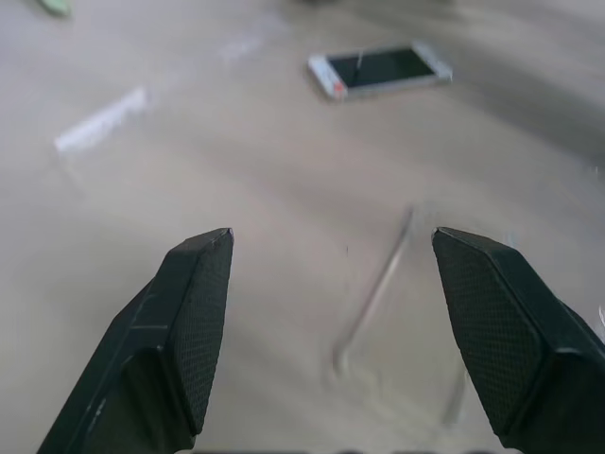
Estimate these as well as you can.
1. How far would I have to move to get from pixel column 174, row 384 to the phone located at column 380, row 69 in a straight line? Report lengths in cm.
29.8
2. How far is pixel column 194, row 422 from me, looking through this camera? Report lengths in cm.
6.7
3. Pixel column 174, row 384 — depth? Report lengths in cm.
6.1
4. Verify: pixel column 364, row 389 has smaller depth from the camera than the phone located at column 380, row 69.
Yes
